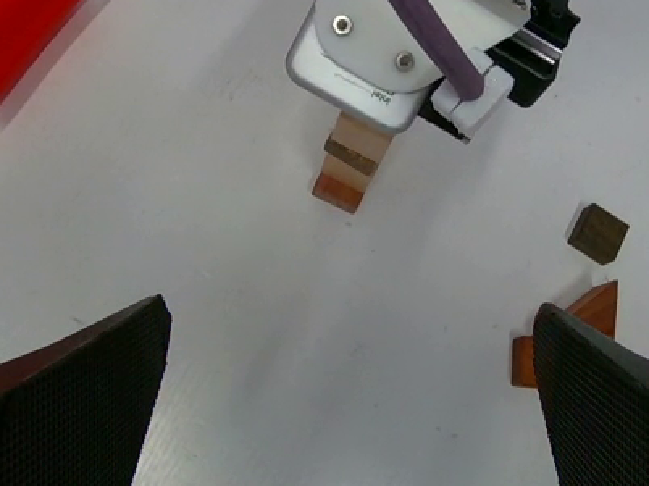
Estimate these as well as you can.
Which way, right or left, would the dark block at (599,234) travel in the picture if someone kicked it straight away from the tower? right
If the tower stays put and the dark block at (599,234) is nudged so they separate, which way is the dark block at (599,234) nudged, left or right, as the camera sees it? right
